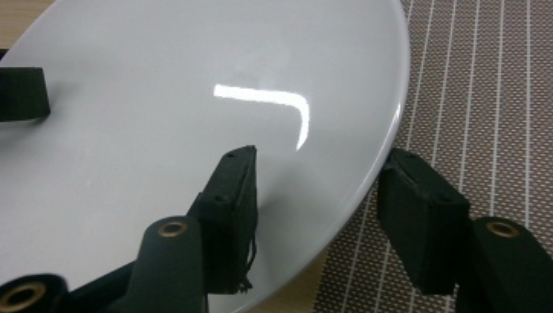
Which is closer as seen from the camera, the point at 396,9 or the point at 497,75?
the point at 396,9

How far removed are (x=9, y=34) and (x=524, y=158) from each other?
18.35 inches

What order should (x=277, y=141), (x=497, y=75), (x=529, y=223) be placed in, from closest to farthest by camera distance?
(x=277, y=141)
(x=529, y=223)
(x=497, y=75)

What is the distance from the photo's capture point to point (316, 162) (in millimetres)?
96

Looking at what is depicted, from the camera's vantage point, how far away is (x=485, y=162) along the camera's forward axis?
0.15 metres

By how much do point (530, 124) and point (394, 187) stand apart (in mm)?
114

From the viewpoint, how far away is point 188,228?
6.7 cm

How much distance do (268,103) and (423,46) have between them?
119 millimetres

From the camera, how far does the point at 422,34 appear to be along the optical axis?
193 millimetres

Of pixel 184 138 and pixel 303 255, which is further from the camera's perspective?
pixel 184 138

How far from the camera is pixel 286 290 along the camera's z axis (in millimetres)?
148

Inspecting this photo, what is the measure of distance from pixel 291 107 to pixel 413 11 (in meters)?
0.14

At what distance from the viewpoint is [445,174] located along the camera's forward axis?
150 mm

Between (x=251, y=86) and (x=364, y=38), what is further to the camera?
(x=251, y=86)

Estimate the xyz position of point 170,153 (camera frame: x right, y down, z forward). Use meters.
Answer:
(-0.042, -0.001, 0.134)

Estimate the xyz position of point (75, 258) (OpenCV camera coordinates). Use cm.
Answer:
(-6.6, 3.4, 11.3)

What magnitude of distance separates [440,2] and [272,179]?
0.18 metres

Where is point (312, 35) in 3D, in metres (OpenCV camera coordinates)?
(0.013, -0.044, 0.120)

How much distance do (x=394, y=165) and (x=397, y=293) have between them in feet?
0.25

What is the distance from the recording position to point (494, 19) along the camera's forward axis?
0.18 m

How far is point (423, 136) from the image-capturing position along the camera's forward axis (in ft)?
0.53

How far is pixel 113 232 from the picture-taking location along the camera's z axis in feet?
0.39

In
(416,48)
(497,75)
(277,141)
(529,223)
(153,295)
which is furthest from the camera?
(416,48)
